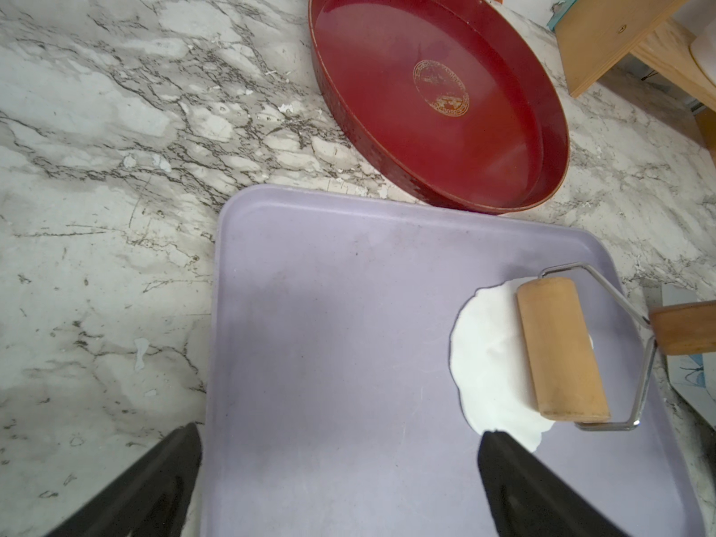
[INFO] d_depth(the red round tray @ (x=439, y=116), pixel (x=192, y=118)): 10.6 cm
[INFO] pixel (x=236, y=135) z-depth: 21.8 cm
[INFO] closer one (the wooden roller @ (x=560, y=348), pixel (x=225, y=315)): pixel (x=225, y=315)
